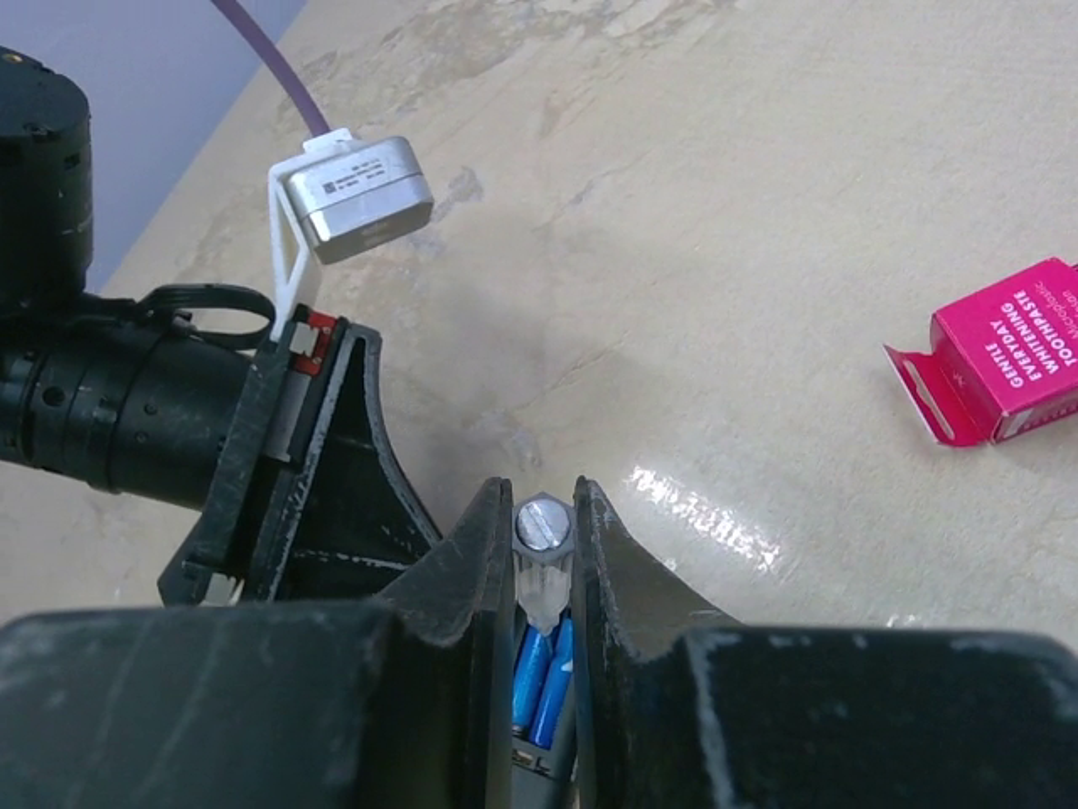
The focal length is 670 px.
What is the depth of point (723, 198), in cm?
28.8
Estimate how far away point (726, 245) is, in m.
0.28
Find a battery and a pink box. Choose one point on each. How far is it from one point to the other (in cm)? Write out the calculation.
Battery: pixel (560, 673), depth ≈ 22.7 cm
Pink box: pixel (997, 378), depth ≈ 17.9 cm
Gap across the image ≈ 15.5 cm
Depth gap = 22.7 - 17.9 = 4.8 cm
Total distance = √(gap across the image² + depth gap²) = √(15.5² + 4.8²) = 16.2 cm
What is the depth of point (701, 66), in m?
0.33
